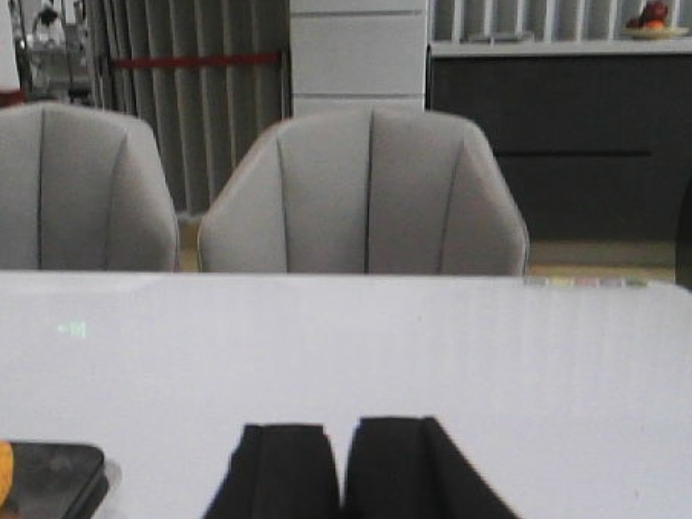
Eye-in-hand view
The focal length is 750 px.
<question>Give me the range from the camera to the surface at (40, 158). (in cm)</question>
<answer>~120.5 cm</answer>
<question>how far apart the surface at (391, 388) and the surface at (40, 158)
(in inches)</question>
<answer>~32.8 in</answer>
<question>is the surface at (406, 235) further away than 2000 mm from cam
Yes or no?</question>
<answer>No</answer>
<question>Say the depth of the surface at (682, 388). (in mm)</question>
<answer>~616 mm</answer>
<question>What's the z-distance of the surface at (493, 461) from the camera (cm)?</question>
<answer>~51.3 cm</answer>
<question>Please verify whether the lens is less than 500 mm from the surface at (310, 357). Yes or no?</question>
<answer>No</answer>
